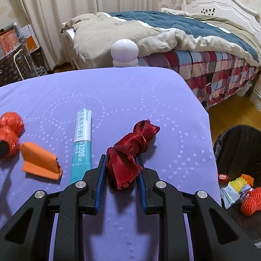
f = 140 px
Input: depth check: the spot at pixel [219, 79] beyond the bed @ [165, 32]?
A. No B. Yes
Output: B
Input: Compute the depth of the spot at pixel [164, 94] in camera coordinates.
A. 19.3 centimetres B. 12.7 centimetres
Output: A
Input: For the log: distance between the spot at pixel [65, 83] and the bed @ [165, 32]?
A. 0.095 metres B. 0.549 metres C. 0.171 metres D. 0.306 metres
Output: D
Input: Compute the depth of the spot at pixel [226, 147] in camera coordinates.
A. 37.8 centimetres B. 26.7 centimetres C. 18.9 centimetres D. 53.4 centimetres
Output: B
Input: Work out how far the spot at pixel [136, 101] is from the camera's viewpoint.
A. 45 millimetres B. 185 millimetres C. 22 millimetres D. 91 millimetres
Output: B
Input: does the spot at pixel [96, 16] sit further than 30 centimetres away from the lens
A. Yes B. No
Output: A
